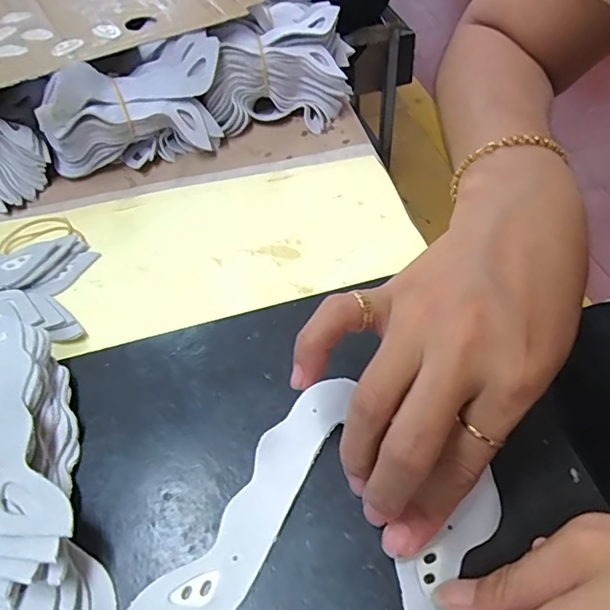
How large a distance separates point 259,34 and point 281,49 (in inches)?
1.56

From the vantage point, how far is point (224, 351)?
26.5 cm

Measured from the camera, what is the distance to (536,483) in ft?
0.703

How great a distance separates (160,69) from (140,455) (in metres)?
0.295

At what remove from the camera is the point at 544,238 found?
0.202m

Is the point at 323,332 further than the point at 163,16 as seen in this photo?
No

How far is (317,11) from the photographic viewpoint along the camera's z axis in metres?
0.430

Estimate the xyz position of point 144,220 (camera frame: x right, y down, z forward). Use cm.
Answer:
(-11.4, -6.1, 37.3)

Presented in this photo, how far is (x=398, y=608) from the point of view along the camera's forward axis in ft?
0.618

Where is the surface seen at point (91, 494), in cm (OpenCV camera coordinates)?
(-9.2, 8.2, 22.4)

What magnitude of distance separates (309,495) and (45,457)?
114 mm

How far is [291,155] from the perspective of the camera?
0.410 metres

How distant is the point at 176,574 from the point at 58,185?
31.0 centimetres

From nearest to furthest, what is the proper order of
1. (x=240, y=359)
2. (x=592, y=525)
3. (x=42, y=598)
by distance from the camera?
1. (x=592, y=525)
2. (x=42, y=598)
3. (x=240, y=359)

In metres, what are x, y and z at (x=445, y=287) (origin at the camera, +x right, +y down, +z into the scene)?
(0.054, -0.007, 0.194)

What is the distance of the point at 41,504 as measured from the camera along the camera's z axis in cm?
19.7

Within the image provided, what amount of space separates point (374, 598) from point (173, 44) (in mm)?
386

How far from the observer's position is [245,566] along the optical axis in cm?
20.1

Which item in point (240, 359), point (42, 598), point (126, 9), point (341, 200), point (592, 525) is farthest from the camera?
point (126, 9)

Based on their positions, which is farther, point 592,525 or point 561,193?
point 561,193

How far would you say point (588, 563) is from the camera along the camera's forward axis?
148 mm

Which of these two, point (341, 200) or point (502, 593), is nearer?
point (502, 593)

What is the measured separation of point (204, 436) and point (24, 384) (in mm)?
81
